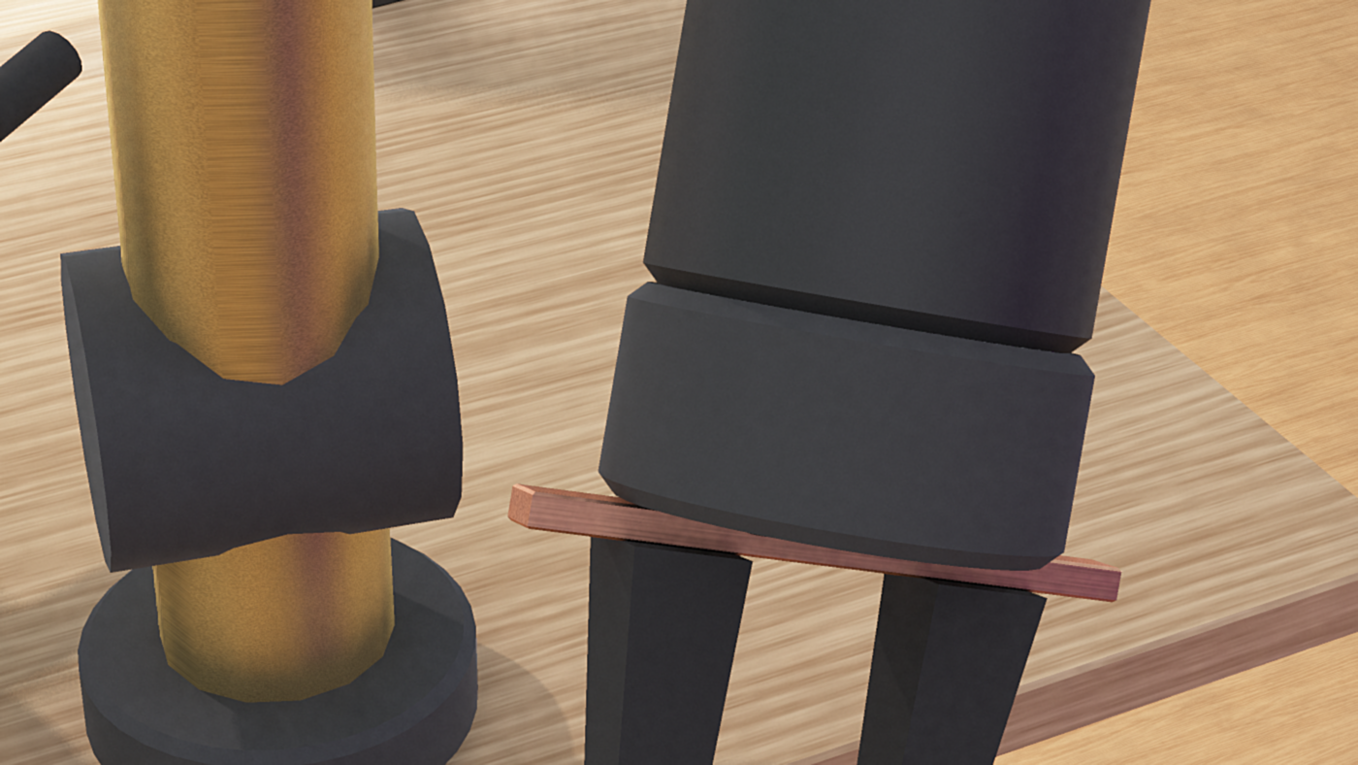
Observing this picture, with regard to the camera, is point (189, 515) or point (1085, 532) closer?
point (189, 515)

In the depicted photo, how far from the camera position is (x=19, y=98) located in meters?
1.141

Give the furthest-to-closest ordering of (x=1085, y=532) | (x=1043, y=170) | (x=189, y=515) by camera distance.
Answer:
(x=1085, y=532) > (x=189, y=515) > (x=1043, y=170)

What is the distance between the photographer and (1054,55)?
0.463m

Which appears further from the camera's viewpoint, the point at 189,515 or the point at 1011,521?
the point at 189,515

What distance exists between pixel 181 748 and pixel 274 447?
117mm

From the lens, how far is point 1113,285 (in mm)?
2876

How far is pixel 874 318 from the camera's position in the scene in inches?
18.15

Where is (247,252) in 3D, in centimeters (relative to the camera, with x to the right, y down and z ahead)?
(-12.8, -3.9, 89.4)

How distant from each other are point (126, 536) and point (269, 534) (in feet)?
0.154

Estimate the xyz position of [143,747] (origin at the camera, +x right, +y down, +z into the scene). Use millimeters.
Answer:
(-176, 120, 985)

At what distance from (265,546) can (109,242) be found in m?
0.387

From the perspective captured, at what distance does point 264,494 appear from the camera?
93.7 centimetres

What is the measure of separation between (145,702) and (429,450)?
140 mm

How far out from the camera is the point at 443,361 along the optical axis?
93.9 cm

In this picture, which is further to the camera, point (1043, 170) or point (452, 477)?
point (452, 477)

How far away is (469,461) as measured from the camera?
1.177 metres

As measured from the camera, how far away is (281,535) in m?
0.960

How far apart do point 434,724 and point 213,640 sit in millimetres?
79

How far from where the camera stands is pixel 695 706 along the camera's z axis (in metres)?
0.483

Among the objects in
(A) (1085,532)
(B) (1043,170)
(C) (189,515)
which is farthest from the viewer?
(A) (1085,532)

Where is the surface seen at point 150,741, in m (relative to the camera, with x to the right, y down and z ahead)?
(-0.173, 0.117, 0.984)

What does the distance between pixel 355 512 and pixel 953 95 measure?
52.4 centimetres
